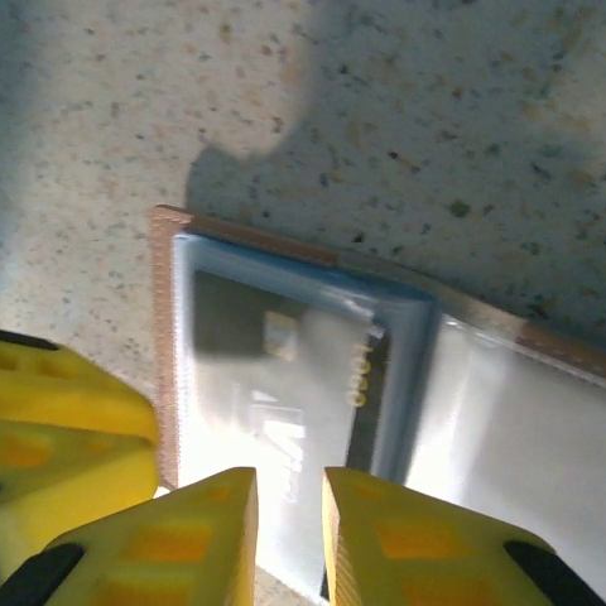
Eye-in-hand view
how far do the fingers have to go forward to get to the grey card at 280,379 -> Approx. 1.2 inches
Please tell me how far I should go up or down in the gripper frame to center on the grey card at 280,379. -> Up by 0.2 inches
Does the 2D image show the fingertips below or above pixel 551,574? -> Above
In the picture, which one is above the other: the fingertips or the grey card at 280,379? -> The grey card at 280,379
